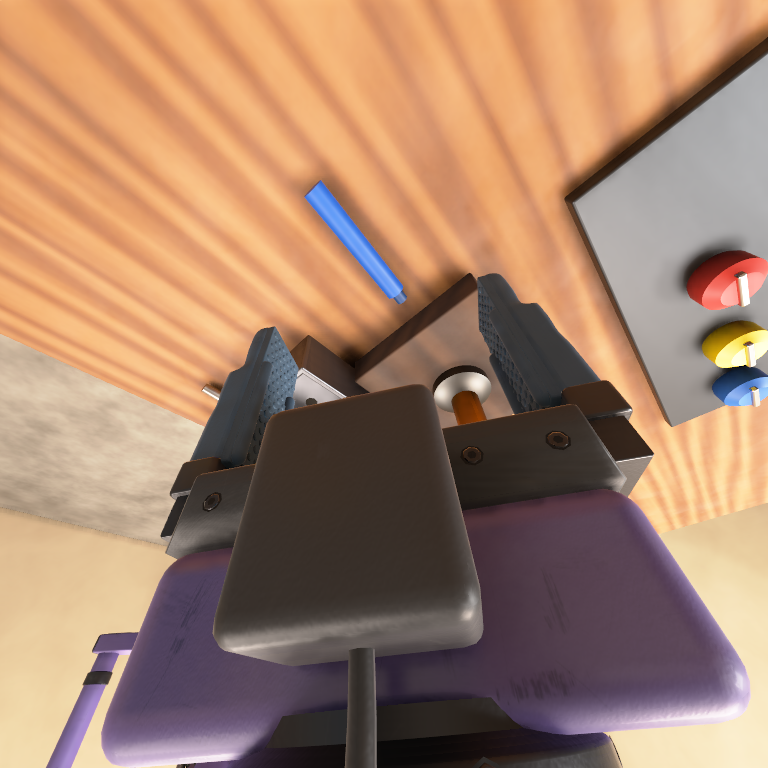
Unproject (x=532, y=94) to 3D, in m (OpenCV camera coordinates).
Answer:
(0.091, -0.177, 0.195)

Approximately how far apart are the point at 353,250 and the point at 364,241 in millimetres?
10

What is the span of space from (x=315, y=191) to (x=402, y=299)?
4.00 inches

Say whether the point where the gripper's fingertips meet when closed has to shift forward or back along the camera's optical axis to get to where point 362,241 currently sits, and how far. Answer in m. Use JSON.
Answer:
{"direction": "forward", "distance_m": 0.079}

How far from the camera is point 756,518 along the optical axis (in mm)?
2179

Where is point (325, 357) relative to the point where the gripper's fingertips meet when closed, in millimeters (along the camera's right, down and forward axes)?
(-53, 3, 146)

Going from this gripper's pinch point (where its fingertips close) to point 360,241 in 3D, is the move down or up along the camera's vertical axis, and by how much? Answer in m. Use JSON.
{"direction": "up", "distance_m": 0.077}

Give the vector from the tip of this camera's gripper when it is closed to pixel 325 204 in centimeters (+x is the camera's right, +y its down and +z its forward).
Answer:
(-3.7, -9.3, 6.0)

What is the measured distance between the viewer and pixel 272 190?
22.2 cm

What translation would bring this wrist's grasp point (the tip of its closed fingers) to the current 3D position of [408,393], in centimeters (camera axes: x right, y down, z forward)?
(0.6, 3.0, -10.1)

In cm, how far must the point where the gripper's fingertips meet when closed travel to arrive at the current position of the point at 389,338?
14.9

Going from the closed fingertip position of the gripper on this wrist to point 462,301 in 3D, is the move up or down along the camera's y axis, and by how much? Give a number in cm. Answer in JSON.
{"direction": "up", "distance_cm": 3.8}

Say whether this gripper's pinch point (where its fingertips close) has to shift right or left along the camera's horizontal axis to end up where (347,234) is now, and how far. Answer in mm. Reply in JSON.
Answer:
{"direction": "left", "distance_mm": 24}

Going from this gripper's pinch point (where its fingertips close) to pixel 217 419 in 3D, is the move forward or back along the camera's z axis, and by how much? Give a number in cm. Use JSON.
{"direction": "back", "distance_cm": 4.5}

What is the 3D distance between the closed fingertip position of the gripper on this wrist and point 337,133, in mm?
142

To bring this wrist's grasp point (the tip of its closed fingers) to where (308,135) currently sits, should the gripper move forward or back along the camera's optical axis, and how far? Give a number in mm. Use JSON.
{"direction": "forward", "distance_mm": 47}

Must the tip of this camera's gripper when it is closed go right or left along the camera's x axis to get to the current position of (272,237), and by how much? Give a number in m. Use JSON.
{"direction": "left", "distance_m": 0.083}

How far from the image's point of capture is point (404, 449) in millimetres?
47

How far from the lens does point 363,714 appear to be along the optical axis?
3.5 cm

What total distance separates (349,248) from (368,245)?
1.4 cm
